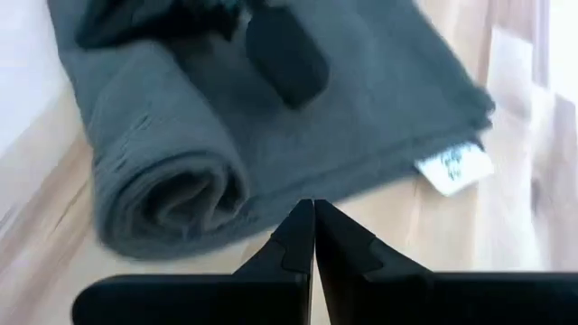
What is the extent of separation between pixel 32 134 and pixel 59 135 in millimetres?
11

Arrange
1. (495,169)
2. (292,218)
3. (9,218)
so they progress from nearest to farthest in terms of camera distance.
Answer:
(292,218) → (9,218) → (495,169)

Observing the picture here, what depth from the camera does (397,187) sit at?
185 mm

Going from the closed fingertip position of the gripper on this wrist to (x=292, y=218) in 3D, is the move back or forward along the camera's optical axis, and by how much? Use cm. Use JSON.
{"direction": "back", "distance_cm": 2.4}

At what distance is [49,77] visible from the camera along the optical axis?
163 millimetres

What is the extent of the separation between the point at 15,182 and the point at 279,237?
14.8 cm

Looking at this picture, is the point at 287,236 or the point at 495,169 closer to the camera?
the point at 287,236

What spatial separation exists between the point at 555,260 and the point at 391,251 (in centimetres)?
19.3

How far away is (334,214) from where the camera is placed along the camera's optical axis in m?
0.089

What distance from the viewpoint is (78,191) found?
148 mm

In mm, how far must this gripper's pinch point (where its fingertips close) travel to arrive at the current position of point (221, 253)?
68

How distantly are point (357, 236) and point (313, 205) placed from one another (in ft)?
0.083

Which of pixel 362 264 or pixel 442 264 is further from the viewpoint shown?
pixel 442 264

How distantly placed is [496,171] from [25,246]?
0.916ft

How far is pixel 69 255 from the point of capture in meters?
0.137

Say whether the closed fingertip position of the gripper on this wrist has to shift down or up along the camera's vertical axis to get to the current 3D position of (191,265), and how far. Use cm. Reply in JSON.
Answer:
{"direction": "down", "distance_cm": 3.2}

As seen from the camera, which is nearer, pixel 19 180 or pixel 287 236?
pixel 287 236

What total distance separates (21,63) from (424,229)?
25.0cm

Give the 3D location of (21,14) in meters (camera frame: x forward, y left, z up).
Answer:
(0.172, 0.159, 0.088)

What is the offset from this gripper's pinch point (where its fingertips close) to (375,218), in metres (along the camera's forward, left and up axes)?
(0.065, -0.040, -0.014)

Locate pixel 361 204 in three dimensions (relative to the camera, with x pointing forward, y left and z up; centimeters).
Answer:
(17.5, -4.3, -2.4)

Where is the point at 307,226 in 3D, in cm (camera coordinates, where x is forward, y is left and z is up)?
(8.0, -0.5, -1.7)

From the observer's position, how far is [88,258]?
0.138 m

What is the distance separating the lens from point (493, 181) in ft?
0.662

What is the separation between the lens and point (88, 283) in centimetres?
13.4

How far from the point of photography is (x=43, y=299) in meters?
0.127

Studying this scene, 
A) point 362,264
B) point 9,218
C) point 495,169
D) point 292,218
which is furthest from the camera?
point 495,169
